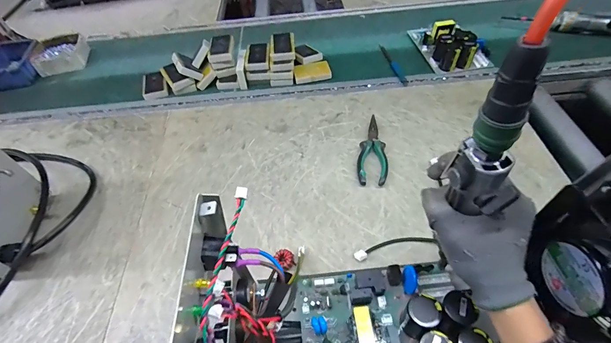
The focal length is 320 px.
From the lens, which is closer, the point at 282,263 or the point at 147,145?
the point at 282,263

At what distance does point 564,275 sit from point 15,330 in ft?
2.121

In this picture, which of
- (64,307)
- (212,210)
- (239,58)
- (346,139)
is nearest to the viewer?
(212,210)

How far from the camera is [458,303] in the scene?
0.331 meters

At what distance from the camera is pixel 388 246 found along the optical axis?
471 mm

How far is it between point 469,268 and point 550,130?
498 mm

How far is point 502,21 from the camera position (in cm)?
80.0

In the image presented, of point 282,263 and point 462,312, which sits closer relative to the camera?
point 462,312

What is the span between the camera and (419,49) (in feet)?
2.465

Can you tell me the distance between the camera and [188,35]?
2.933ft

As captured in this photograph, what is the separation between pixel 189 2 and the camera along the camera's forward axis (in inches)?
39.13

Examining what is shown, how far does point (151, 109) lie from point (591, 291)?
75.6 cm

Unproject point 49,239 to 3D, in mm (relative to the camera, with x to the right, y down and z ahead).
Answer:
(-375, 99, 464)

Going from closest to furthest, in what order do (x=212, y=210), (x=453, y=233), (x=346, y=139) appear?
(x=212, y=210), (x=453, y=233), (x=346, y=139)

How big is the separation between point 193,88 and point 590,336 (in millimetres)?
744

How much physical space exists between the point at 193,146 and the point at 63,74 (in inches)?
18.07

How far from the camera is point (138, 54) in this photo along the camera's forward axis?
867mm

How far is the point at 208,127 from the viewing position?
644mm

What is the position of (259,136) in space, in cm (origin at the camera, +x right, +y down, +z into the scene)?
(-9.1, -6.8, 62.0)

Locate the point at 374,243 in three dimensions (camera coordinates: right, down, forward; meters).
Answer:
(0.102, 0.107, 0.469)

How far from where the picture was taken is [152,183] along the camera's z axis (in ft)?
1.851

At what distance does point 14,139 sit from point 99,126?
0.172 meters
